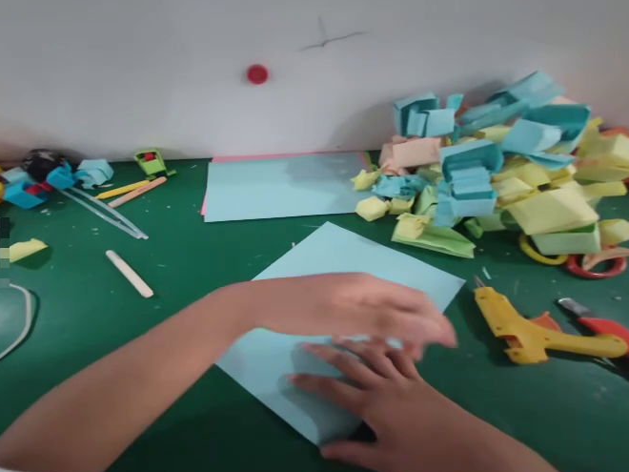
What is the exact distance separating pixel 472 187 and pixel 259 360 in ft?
1.222

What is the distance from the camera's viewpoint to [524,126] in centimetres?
41.8

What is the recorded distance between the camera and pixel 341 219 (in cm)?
49.5

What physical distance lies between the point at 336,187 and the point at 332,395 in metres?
0.402

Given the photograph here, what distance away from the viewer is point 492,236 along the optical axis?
1.592 ft

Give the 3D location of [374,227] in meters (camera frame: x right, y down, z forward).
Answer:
(0.086, -0.017, 0.486)

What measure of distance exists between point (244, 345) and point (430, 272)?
26.7 centimetres

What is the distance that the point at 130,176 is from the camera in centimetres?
57.2

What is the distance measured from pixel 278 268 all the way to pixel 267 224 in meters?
0.107

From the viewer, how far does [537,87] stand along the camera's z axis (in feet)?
1.576

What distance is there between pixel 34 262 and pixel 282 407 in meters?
0.432

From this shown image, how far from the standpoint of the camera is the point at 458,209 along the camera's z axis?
0.432 metres

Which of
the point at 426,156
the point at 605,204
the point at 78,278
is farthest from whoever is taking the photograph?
the point at 605,204

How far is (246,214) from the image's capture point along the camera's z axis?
19.00 inches

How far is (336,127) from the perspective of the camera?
1.941 ft

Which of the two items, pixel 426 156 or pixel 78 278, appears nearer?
pixel 78 278

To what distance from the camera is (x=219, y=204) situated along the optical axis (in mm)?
497

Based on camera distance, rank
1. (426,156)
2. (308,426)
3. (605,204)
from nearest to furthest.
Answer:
(308,426)
(426,156)
(605,204)

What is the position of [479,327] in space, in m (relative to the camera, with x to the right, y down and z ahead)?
(0.180, 0.135, 0.378)

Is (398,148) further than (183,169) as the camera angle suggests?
No

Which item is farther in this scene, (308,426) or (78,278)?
(78,278)

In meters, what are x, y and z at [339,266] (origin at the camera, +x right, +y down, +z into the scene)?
(0.030, 0.054, 0.428)

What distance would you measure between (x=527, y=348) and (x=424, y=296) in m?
0.212
